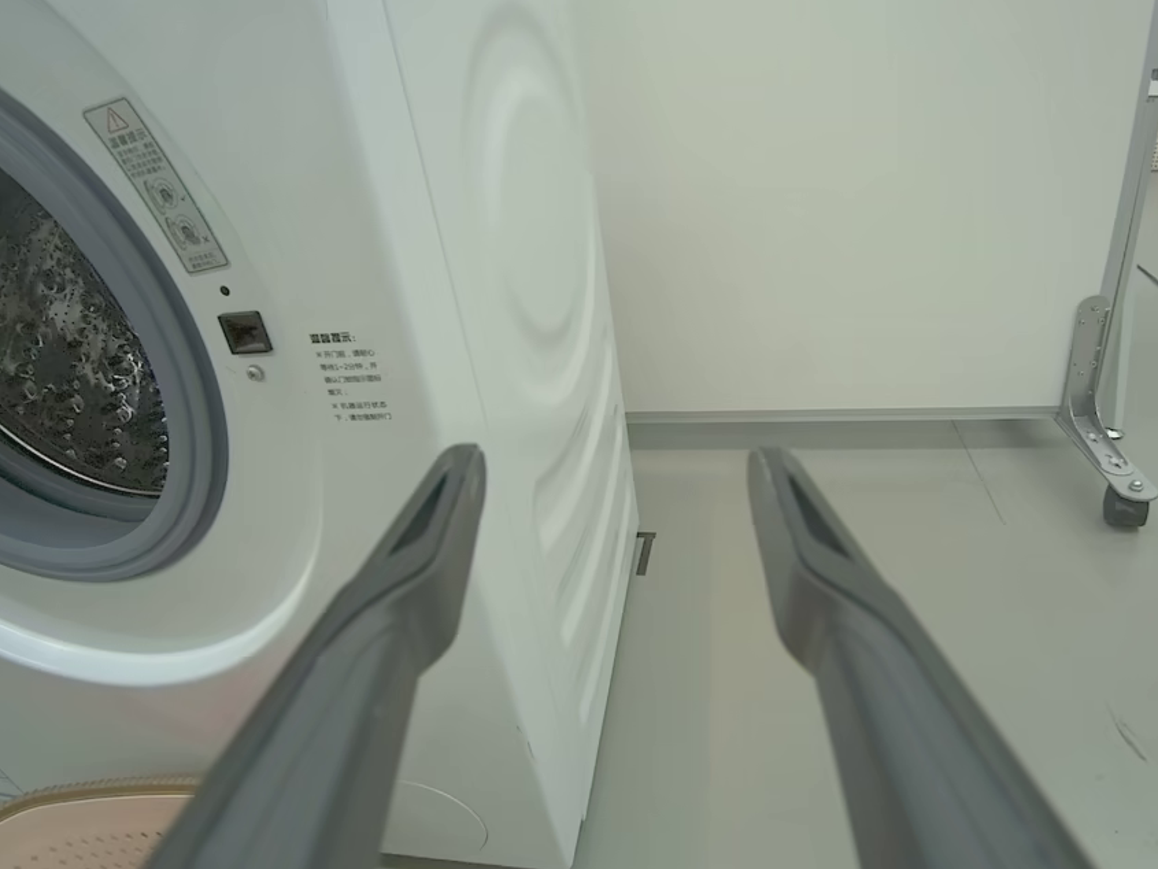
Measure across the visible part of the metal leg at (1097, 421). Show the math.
Physical span ≈ 25.4 cm
Endpoints: (1074, 325), (1124, 526)
Apparent span = √((1124 - 1074)² + (526 - 325)²) = 207 px
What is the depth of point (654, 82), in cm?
77.4
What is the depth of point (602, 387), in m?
0.690
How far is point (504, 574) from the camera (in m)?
0.390
